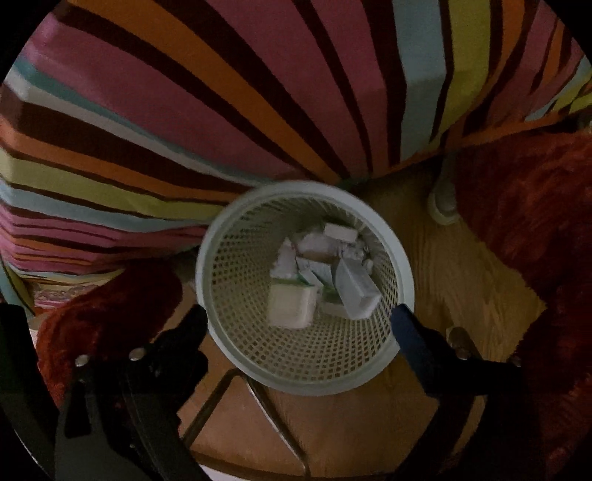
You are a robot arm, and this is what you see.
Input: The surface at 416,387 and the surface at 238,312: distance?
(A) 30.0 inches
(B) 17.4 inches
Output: B
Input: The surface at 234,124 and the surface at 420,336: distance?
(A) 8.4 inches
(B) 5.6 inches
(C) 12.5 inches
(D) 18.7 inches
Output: B
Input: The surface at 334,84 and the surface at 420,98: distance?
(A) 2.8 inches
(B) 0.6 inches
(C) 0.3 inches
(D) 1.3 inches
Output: A
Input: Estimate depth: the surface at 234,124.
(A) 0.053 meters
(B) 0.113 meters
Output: B
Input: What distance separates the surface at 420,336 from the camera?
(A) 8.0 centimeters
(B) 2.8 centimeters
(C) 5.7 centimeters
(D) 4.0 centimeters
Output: A
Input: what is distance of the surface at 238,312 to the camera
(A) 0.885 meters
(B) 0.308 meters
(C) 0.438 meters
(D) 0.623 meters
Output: B
